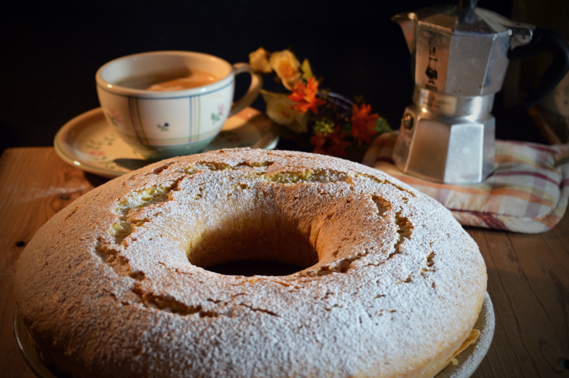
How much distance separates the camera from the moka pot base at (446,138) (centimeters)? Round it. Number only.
45

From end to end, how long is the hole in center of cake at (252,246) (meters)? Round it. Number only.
0.07

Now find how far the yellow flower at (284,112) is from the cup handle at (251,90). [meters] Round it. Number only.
0.04

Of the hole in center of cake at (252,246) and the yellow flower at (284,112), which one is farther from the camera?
yellow flower

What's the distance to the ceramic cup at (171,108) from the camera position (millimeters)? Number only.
447

